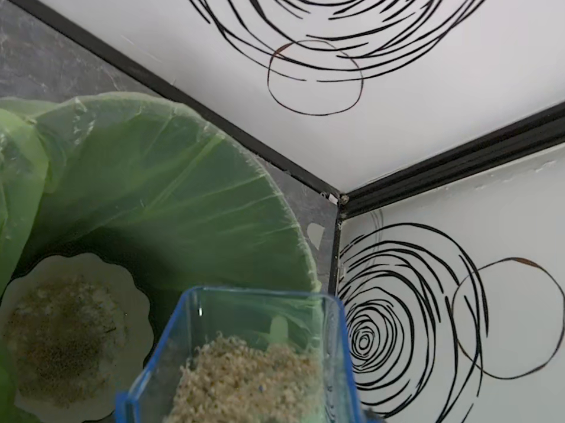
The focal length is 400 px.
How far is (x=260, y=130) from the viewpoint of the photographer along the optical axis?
23.19 inches

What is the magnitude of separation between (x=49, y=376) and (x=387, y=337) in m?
0.414

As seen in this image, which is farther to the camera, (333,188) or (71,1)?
(333,188)

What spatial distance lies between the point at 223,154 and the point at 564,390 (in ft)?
1.237

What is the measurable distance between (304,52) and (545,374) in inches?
15.46

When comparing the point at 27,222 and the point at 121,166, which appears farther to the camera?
the point at 121,166

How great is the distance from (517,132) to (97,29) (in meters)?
0.523

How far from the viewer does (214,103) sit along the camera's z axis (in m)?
0.554

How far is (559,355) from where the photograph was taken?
40.4 cm

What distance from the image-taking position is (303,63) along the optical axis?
479mm

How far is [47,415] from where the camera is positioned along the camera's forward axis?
1.045ft

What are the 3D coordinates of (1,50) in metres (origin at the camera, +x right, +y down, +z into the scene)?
(-0.295, -0.158, 0.385)

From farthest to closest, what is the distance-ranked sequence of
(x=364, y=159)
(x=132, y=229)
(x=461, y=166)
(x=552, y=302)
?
1. (x=364, y=159)
2. (x=461, y=166)
3. (x=552, y=302)
4. (x=132, y=229)

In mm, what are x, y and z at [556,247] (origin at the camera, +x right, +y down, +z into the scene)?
(282, 35, 446)

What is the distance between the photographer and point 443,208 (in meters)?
0.574

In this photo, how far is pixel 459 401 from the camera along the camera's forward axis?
45.4cm

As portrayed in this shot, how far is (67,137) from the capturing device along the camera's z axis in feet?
0.568

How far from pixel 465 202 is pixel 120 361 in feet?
1.503

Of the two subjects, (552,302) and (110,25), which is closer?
(552,302)

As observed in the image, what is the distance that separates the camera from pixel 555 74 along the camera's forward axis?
445 mm

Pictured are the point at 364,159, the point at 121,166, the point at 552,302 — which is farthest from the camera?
the point at 364,159

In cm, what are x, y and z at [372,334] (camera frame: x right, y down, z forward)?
(12.4, 16.2, 58.0)

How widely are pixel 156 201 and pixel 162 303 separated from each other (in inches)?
4.80
